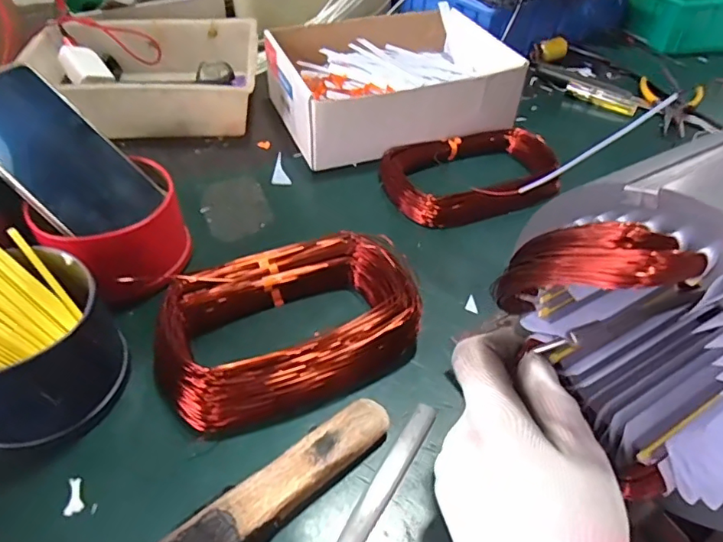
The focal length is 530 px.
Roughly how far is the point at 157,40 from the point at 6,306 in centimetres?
44.4

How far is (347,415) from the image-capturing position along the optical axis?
0.324m

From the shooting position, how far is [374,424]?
1.065 ft

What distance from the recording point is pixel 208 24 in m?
0.641

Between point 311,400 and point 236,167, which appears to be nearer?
point 311,400

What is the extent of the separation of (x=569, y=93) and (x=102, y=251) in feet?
1.898

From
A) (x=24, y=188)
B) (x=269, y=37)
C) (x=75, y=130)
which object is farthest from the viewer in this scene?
(x=269, y=37)

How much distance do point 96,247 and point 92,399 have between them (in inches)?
4.09

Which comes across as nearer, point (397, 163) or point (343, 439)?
point (343, 439)

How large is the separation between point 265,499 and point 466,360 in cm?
13.2

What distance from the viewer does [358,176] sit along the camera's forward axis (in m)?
0.530

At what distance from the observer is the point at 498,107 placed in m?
0.555

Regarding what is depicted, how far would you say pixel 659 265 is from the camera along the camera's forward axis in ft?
0.606

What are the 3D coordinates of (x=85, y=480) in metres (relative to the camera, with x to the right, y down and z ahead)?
(-0.161, 0.122, 0.312)

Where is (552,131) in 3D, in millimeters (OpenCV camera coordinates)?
(227, -167, 624)

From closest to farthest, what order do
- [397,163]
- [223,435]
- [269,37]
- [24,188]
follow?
[223,435] < [24,188] < [397,163] < [269,37]

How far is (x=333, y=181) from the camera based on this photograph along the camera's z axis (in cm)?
52.5

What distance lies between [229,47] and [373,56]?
182mm

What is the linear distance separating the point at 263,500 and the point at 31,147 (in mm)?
300

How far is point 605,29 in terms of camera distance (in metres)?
0.781

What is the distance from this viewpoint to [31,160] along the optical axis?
380 mm

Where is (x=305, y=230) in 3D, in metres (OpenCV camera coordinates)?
(-0.050, -0.037, 0.473)

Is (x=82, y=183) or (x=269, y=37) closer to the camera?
(x=82, y=183)
